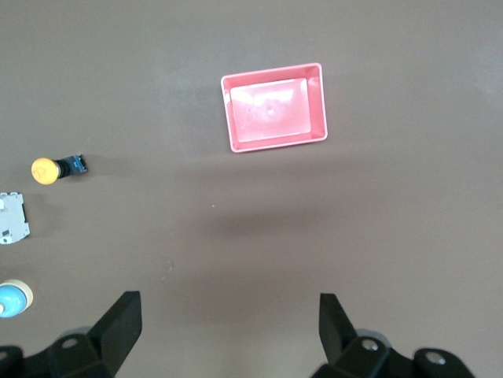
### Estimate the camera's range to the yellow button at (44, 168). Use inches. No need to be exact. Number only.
17

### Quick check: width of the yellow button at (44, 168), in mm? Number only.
39

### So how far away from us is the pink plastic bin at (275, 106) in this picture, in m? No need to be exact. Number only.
0.51

